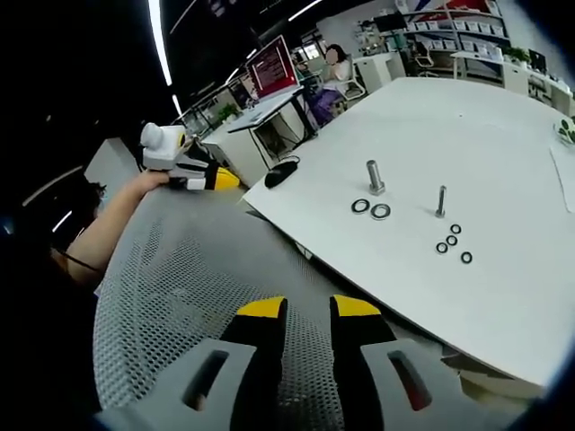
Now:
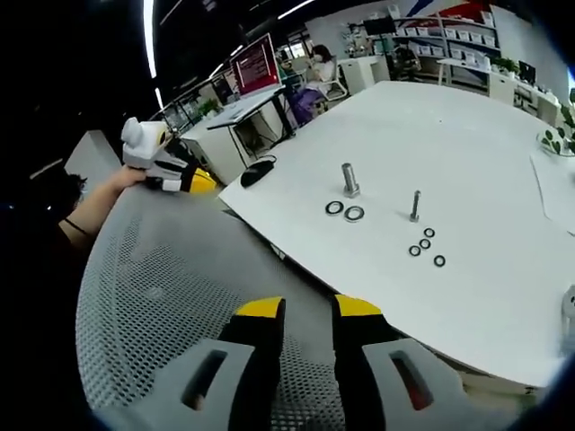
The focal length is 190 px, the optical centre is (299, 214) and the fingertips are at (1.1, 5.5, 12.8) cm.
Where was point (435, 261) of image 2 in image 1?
[462, 258]
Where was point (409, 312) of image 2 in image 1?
[435, 310]
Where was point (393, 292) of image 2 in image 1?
[419, 290]
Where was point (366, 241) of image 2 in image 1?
[392, 240]
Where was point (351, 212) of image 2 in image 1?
[378, 210]
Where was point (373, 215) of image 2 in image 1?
[399, 212]
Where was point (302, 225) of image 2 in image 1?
[328, 224]
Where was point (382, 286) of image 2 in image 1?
[409, 285]
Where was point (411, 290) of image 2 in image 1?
[438, 288]
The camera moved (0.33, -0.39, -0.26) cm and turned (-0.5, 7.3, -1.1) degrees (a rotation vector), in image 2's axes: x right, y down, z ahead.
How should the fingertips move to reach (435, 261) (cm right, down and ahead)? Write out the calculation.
In image 1: (462, 258)
Lens distortion: too large to triangulate
Estimated depth ≈ 21.8 cm
Right of the camera ≈ 19.9 cm
Down from the camera ≈ 6.8 cm
Offset = (right, down, depth) − fingertips = (19.9, 6.8, 21.8) − (1.1, 5.5, 12.8) = (18.8, 1.3, 9.0) cm
Between the fingers? no
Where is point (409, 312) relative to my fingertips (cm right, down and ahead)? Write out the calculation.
In image 1: (435, 310)
Lens distortion: too large to triangulate
Estimated depth ≈ 19.2 cm
Right of the camera ≈ 14.2 cm
Down from the camera ≈ 12.6 cm
Offset = (right, down, depth) − fingertips = (14.2, 12.6, 19.2) − (1.1, 5.5, 12.8) = (13.1, 7.1, 6.4) cm
Between the fingers? no
